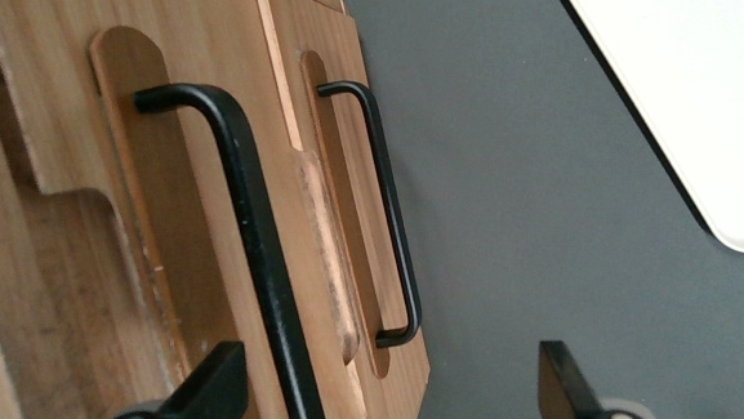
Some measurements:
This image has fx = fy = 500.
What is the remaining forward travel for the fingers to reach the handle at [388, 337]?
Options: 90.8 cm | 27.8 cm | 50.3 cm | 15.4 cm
15.4 cm
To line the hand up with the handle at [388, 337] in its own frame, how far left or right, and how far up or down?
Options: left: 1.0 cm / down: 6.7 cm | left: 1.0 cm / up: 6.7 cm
left: 1.0 cm / down: 6.7 cm
